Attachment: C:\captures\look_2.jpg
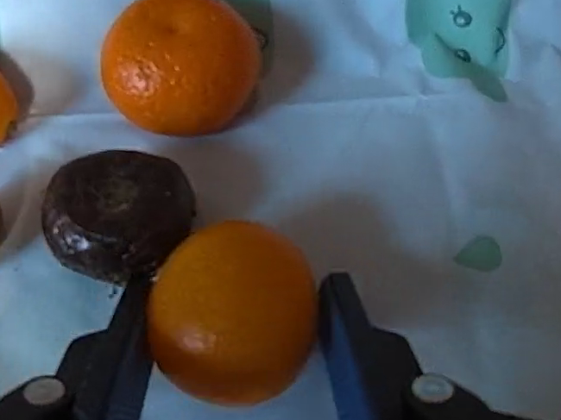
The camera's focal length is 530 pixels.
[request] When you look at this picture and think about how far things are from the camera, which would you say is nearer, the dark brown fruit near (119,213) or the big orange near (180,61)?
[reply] the dark brown fruit
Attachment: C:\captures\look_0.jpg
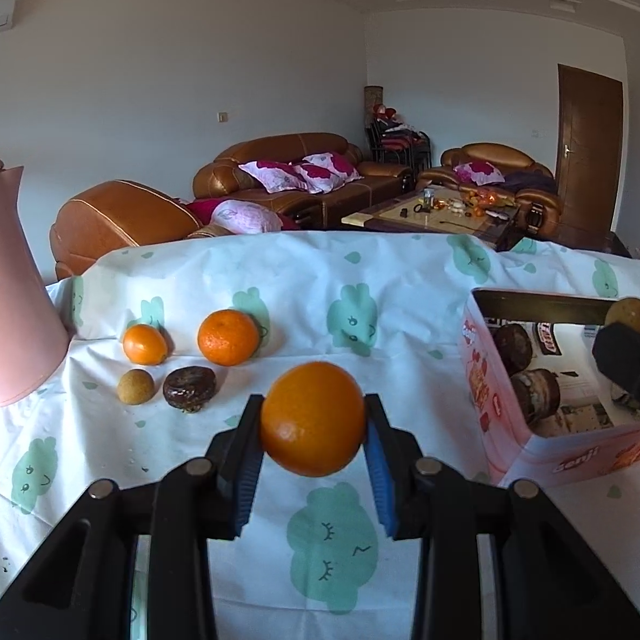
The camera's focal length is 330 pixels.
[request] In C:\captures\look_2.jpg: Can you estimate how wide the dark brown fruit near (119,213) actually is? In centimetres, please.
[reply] 4 cm
